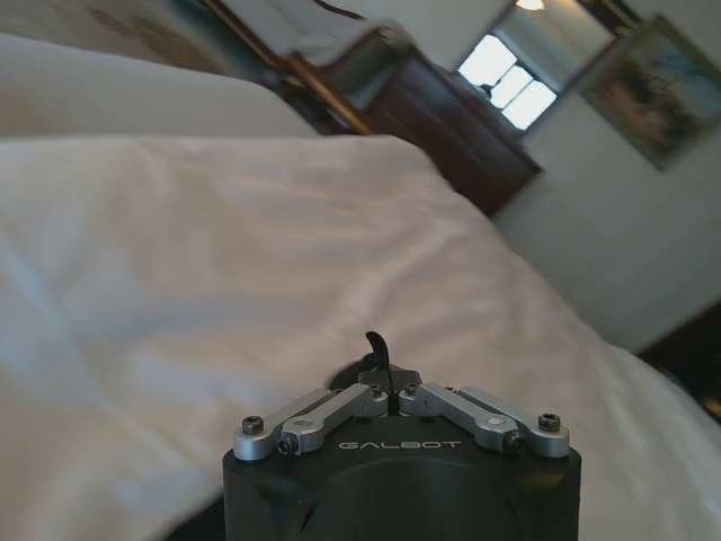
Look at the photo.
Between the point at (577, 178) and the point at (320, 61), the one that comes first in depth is the point at (320, 61).
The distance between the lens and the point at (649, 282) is 3.19 metres.
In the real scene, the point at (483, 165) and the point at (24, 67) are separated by 2.53 metres, point to point.
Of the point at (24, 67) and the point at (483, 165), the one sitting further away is the point at (483, 165).
